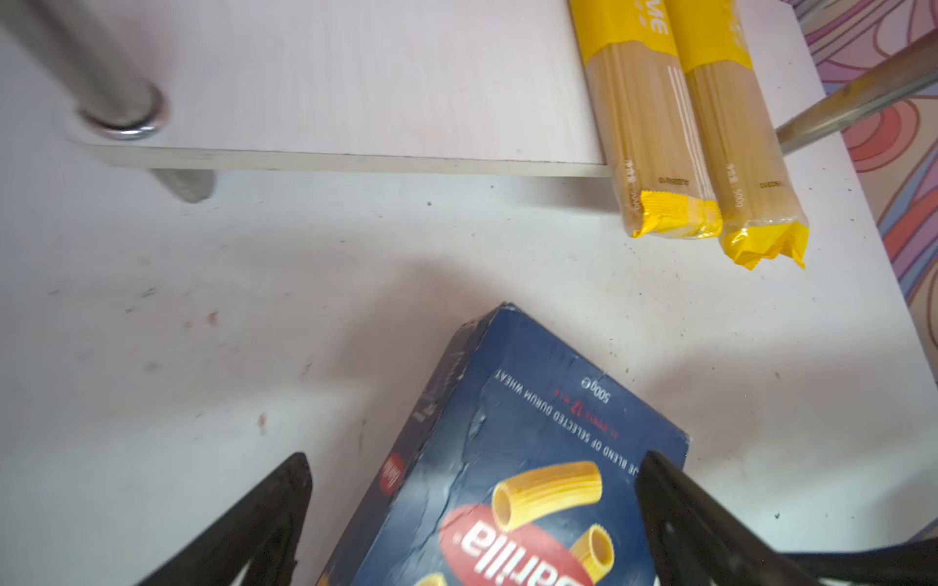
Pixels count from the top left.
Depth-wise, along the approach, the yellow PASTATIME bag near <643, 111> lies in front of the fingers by 0.183 metres.
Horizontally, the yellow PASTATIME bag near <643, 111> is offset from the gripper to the right.
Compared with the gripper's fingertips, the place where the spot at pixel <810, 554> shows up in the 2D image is lower.
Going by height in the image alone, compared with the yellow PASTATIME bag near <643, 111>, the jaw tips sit lower.
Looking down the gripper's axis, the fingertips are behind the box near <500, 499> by 0.034 metres.
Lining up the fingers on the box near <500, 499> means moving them 0.014 metres right and 0.064 metres down.
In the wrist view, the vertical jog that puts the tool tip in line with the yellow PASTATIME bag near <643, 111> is 0.088 metres up.
